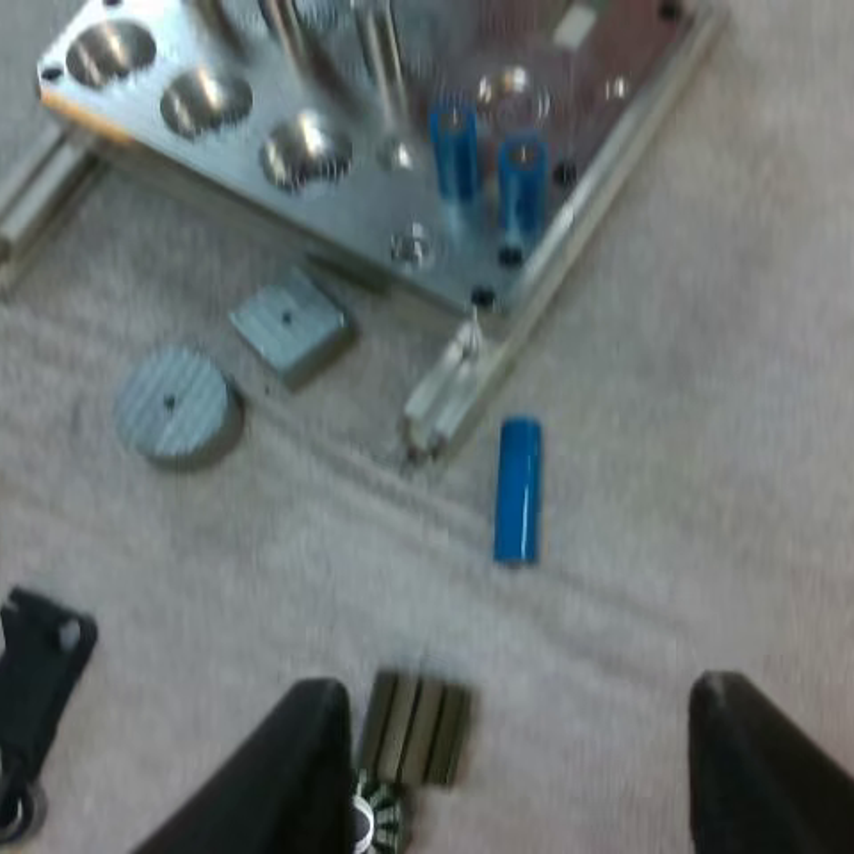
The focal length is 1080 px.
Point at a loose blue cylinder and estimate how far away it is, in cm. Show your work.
Location: (516, 491)
Edges: (515, 565), (521, 417)
Size in pixels = sqrt((521 - 515)^2 + (565 - 417)^2) = 148 px
True size: about 6.6 cm
Depth = focal length * true size / size in pixels = 1080 * 6.6 / 148 = 48.2 cm
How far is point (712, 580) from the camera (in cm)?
46.3
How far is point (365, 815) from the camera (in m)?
0.404
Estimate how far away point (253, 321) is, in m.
0.479
